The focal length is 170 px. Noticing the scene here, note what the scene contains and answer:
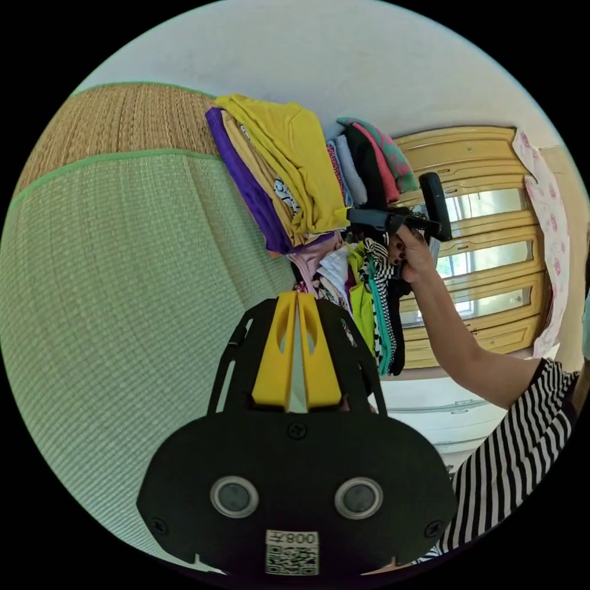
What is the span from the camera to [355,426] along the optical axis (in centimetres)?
4.8

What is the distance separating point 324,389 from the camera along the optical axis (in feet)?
0.216

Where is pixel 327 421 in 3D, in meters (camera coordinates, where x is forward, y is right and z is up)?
(0.050, 0.010, -0.040)

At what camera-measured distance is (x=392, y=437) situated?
42 millimetres

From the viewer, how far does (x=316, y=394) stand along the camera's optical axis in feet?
0.211

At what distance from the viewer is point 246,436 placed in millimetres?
45

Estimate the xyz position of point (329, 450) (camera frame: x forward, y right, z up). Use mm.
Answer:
(42, 10, -46)

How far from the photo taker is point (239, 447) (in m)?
0.042

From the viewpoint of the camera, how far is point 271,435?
0.046 m

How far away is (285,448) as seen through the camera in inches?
1.67

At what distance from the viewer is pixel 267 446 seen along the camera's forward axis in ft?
0.140

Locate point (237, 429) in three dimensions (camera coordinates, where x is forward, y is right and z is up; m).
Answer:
(0.046, -0.020, -0.043)
